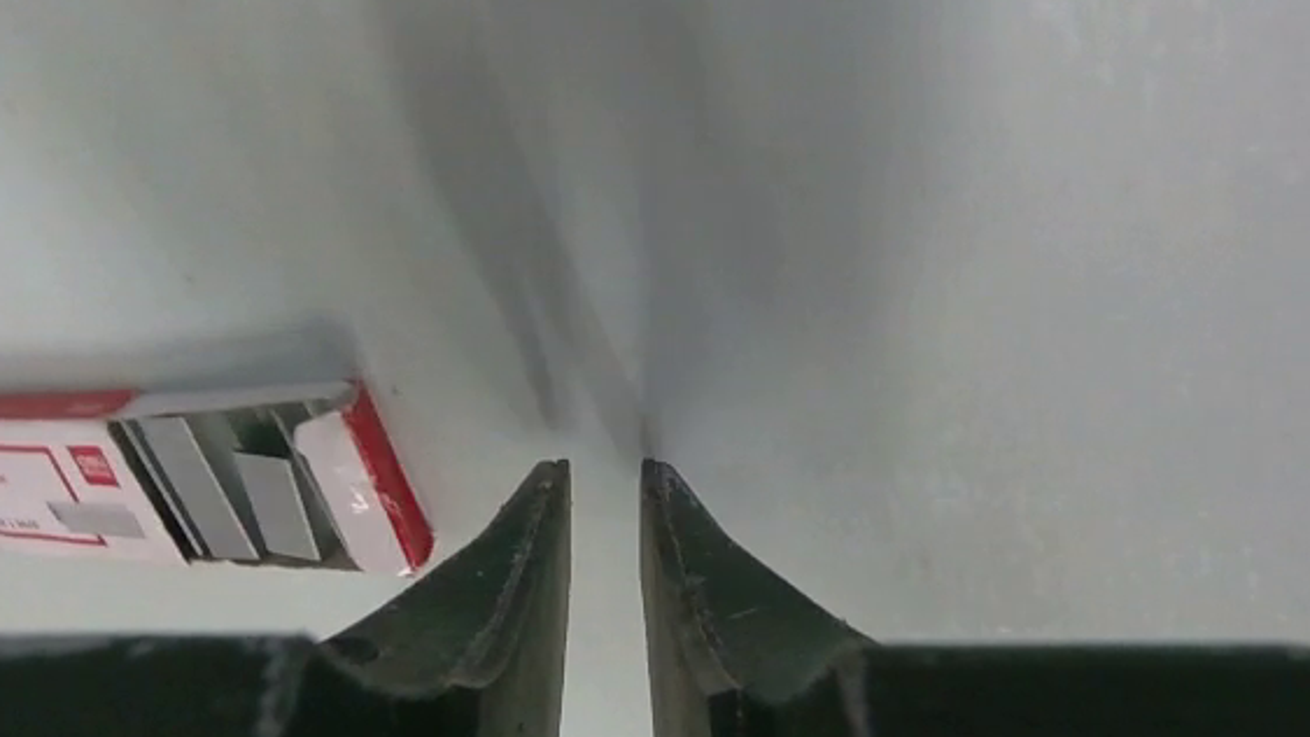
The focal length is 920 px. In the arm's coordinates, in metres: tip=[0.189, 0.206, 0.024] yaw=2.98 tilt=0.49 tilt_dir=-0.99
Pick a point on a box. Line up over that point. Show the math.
Box: at (271, 474)
Going straight down, the gripper lands at: (613, 465)
Offset right in the picture ≈ -0.068 m
Offset up in the picture ≈ -0.013 m
Picture right, in the arm's axes = (cos(yaw), sin(yaw)) = (cos(2.98), sin(2.98)) = (-0.987, 0.161)
Picture up, in the arm's axes = (-sin(yaw), cos(yaw)) = (-0.161, -0.987)
Move = offset right · picture right + offset up · picture up = -0.068 · (-0.987, 0.161) + (-0.013) · (-0.161, -0.987) = (0.069, 0.002) m
Goal = tip + move = (0.189, 0.206) + (0.069, 0.002) = (0.258, 0.208) m
Length of the move = √(0.069² + 0.002²) = 0.069 m
Already lined up (within 0.02 m)? 0.069 ≥ 0.02, so no
